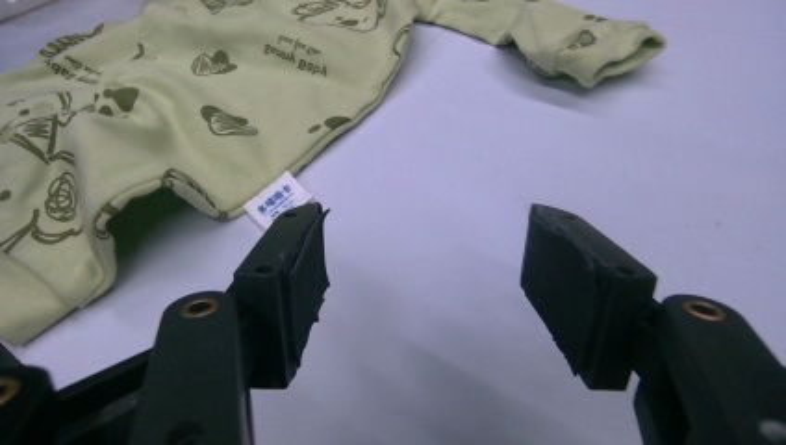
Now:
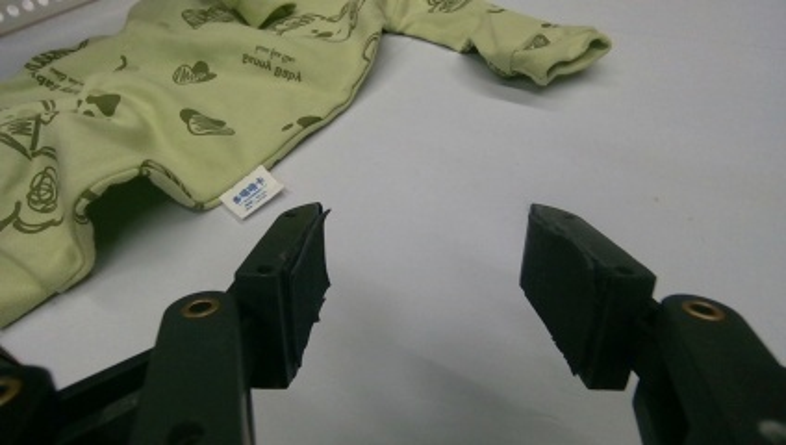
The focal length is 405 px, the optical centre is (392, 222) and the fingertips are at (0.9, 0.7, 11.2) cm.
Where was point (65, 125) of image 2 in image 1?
[84, 128]
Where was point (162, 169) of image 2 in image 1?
[185, 179]
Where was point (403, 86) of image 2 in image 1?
[435, 84]
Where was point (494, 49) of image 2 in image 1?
[537, 46]
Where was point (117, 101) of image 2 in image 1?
[136, 95]
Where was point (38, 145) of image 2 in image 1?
[55, 148]
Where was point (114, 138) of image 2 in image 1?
[133, 141]
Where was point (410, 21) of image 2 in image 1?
[442, 9]
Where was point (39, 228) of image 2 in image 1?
[58, 239]
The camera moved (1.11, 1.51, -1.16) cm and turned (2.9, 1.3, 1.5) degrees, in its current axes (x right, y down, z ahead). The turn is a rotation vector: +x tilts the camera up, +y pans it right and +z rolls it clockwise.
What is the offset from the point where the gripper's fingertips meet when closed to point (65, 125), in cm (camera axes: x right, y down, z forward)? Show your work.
In image 1: (84, 128)
Lens distortion: small
Corrected for the turn = (84, 128) rotated by (-2.9, -1.3, -1.5) degrees = (70, 156)
Parallax in y = 156 − 125 = 31 px
Pixels from centre = 156 − 222 = -66 px
Depth = (focal length × move down − pixels from centre × move ahead) / parallax = (405 × 1.51 − (-66) × (-1.16)) / 31 = (611.55 − 76.56) / 31 = 534.99 / 31 = 17.3 cm
Right of the camera = (x − centre x) × depth / focal length = (65 − 392) × 17.3 / 405 = -14.0 cm
Down from the camera = (y − centre y) × depth / focal length = (125 − 222) × 17.3 / 405 = -4.1 cm
Offset = (right, down, depth) − fingertips = (-14.0, -4.1, 17.3) − (0.9, 0.7, 11.2) = (-14.9, -4.8, 6.1) cm
If I closed now, would that point be between the fingertips? no
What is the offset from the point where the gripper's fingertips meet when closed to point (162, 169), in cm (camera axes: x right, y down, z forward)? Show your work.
In image 1: (185, 179)
Lens distortion: small
Corrected for the turn = (185, 179) rotated by (-2.9, -1.3, -1.5) degrees = (173, 205)
Parallax in y = 205 − 169 = 36 px
Pixels from centre = 205 − 222 = -17 px
Depth = (focal length × move down − pixels from centre × move ahead) / parallax = (405 × 1.51 − (-17) × (-1.16)) / 36 = (611.55 − 19.72) / 36 = 591.83 / 36 = 16.4 cm
Right of the camera = (x − centre x) × depth / focal length = (162 − 392) × 16.4 / 405 = -9.3 cm
Down from the camera = (y − centre y) × depth / focal length = (169 − 222) × 16.4 / 405 = -2.1 cm
Offset = (right, down, depth) − fingertips = (-9.3, -2.1, 16.4) − (0.9, 0.7, 11.2) = (-10.2, -2.8, 5.2) cm
If I closed now, would that point be between the fingertips? no
